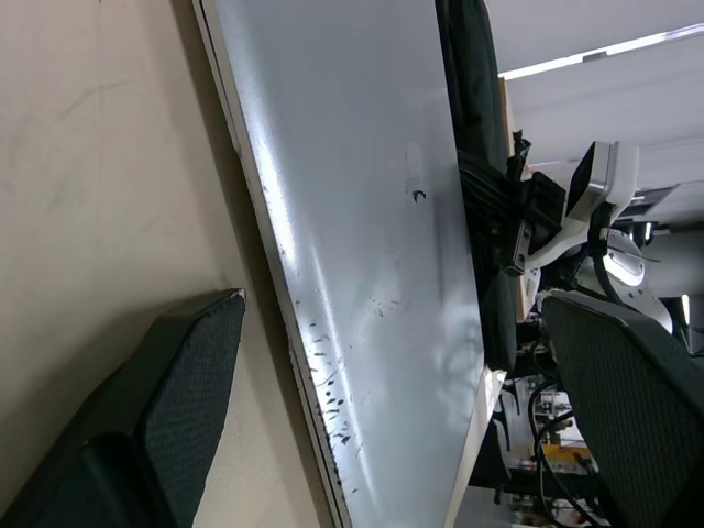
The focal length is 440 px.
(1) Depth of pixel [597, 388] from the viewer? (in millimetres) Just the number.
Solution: 79
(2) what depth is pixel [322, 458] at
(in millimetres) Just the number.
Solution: 120
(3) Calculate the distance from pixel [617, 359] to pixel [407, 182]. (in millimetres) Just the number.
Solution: 127
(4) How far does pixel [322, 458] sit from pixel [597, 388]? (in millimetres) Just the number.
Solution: 75
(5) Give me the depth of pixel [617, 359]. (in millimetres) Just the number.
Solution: 74
